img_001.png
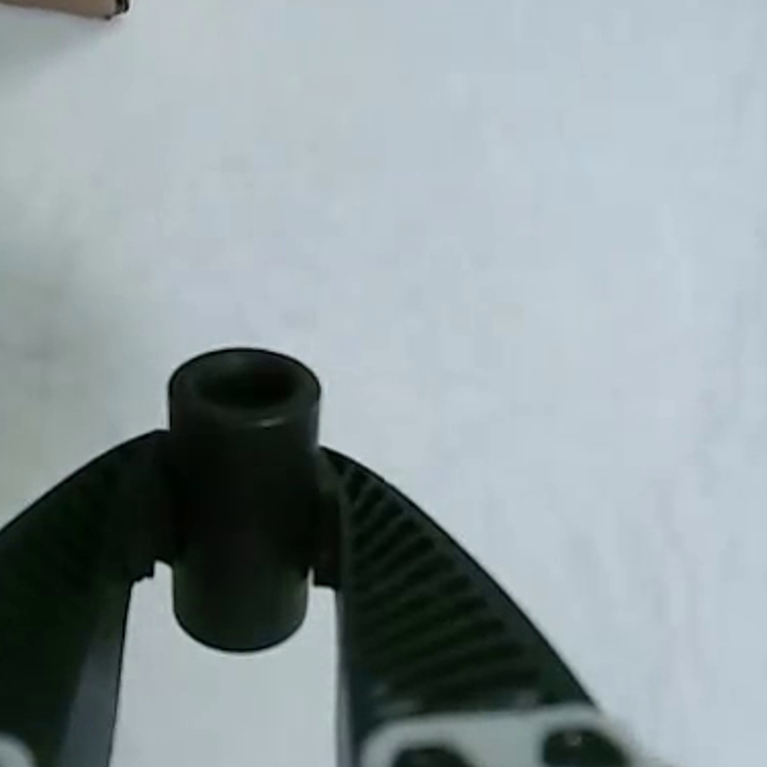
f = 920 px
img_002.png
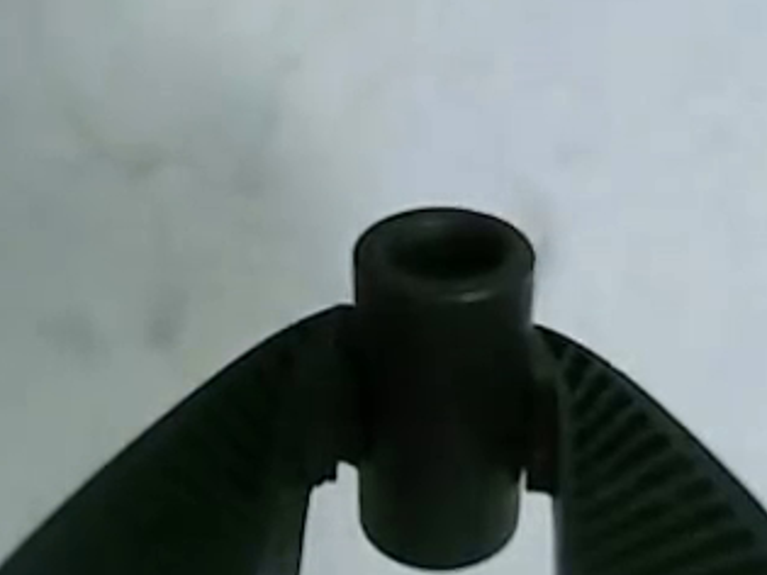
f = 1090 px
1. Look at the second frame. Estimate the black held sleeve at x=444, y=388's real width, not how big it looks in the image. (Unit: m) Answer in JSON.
{"answer_m": 0.021}
